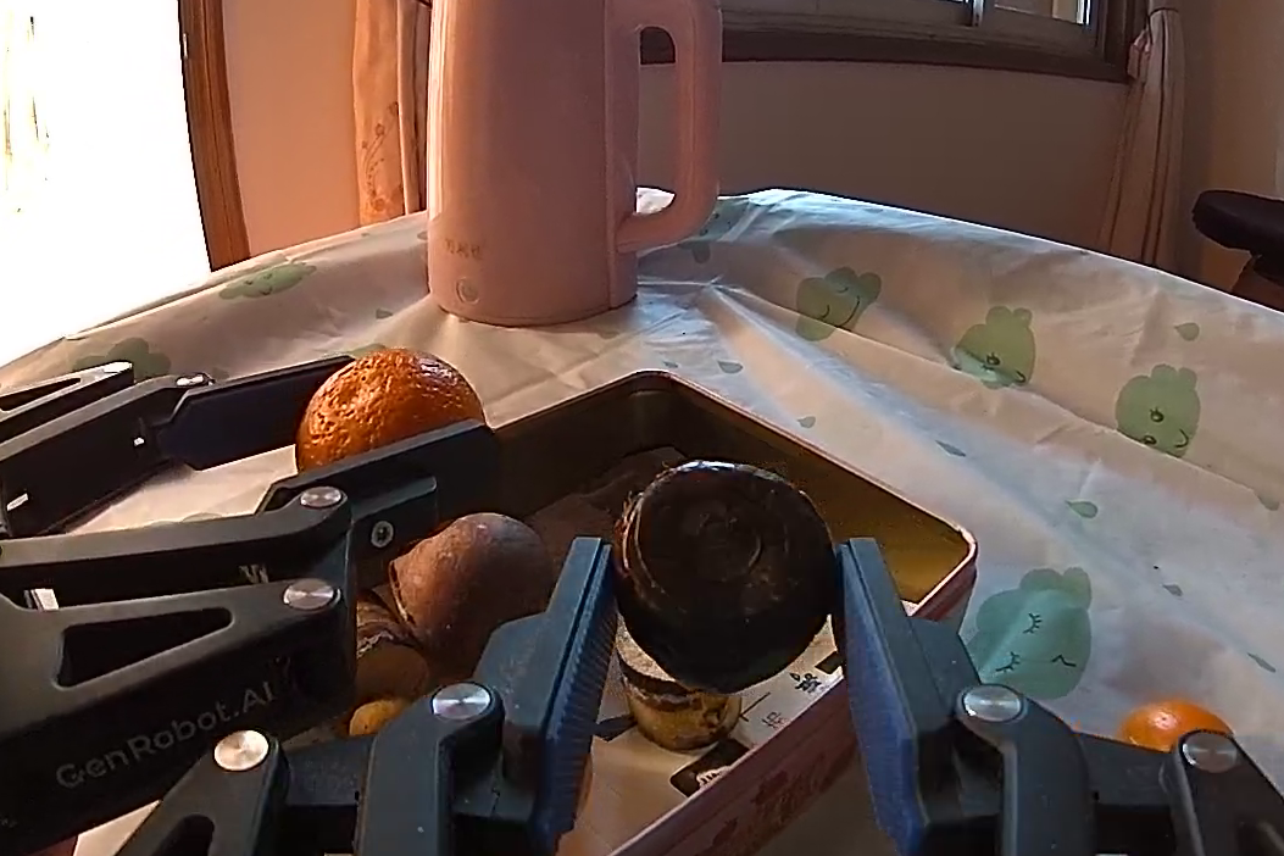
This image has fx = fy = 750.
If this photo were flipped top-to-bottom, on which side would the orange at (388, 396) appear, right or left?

Left

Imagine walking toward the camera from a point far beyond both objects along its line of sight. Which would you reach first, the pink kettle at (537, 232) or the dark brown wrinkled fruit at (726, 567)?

The pink kettle

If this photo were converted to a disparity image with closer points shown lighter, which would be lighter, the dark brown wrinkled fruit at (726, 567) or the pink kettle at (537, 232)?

The dark brown wrinkled fruit

